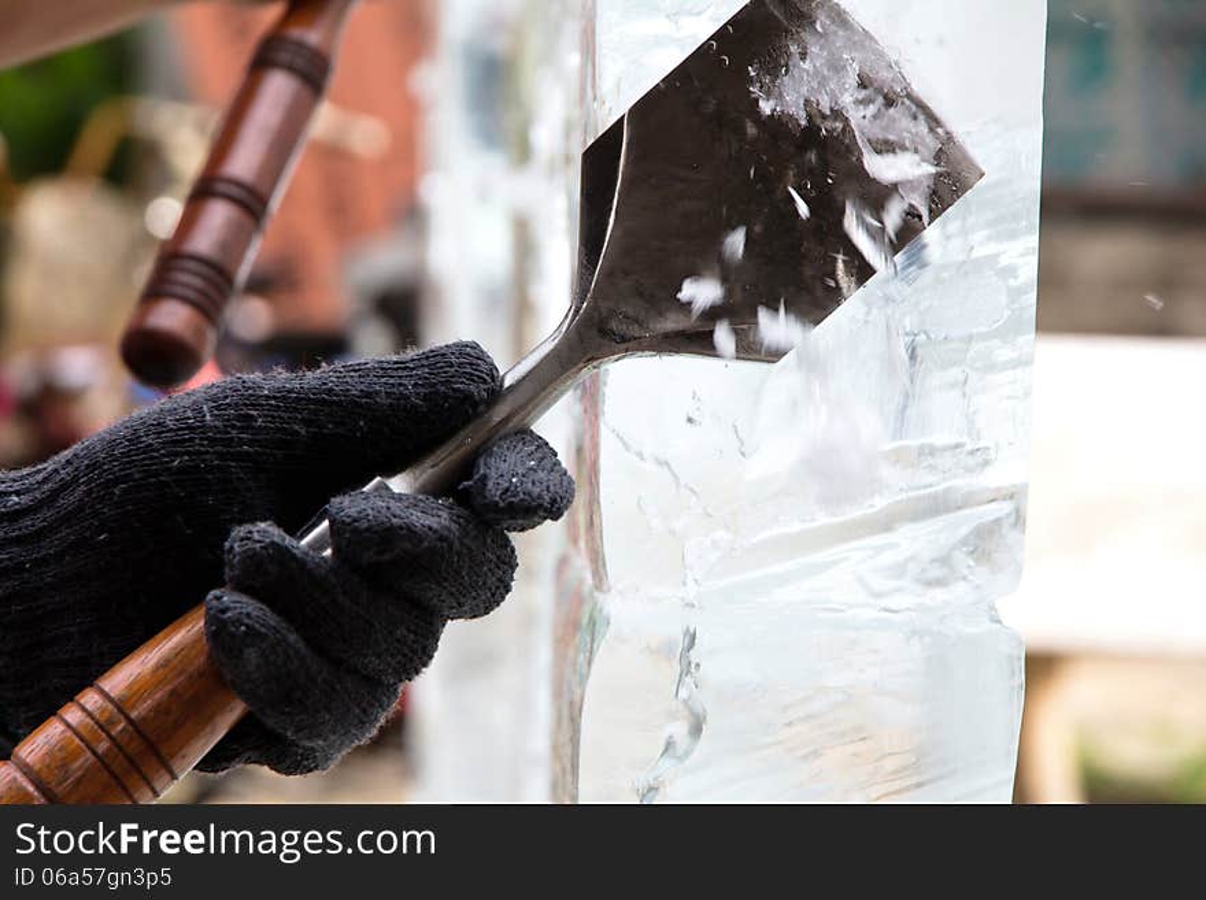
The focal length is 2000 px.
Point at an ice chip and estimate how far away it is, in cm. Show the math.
Pixel: (868, 236)
Edges: (846, 202), (888, 270)
Apparent size = √((888 - 846)² + (270 - 202)²) = 80 px
Physical size ≈ 1.8 cm
Distance from the camera = focal length × physical size / apparent size = 2000 × 1.8 / 80 = 45.0 cm
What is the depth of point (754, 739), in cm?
48.4
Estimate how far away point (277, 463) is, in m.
0.44
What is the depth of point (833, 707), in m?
0.48
